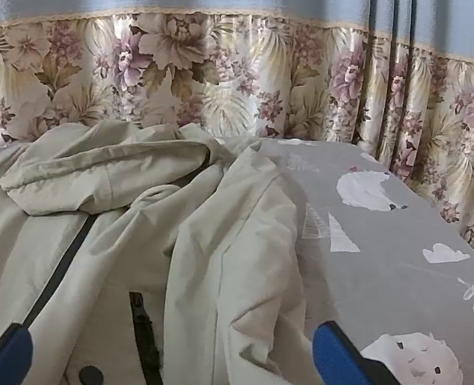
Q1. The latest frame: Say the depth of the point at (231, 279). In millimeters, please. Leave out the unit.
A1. 210

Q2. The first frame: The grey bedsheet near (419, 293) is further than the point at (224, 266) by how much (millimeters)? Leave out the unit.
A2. 38

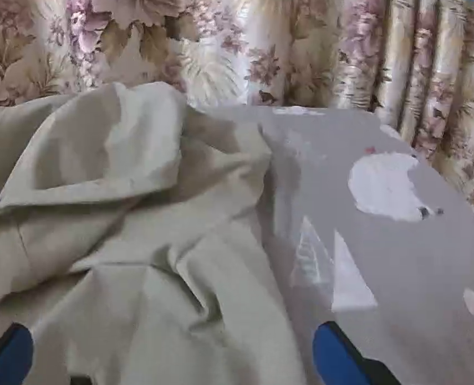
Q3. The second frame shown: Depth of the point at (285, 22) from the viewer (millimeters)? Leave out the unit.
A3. 481

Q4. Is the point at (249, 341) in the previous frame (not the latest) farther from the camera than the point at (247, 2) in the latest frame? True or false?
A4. false

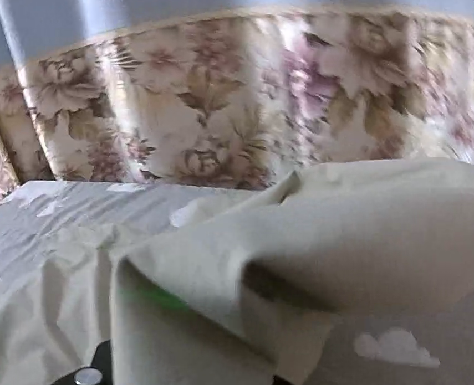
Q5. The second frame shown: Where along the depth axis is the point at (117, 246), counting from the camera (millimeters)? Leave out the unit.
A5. 202

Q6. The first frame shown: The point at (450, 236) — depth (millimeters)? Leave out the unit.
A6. 386

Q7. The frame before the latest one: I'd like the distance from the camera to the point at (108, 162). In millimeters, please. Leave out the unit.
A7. 255

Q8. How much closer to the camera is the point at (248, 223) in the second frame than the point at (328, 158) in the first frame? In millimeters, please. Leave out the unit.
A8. 364

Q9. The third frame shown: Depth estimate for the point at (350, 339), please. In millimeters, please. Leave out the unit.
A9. 265

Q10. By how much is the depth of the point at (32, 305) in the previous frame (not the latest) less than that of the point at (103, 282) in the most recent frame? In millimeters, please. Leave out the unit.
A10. 135

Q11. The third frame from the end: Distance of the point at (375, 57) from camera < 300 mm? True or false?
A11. false

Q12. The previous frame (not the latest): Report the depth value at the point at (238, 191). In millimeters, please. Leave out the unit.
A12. 245

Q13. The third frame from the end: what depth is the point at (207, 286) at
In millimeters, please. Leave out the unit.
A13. 238

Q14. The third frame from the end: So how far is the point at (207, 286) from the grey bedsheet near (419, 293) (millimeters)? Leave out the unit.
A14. 206

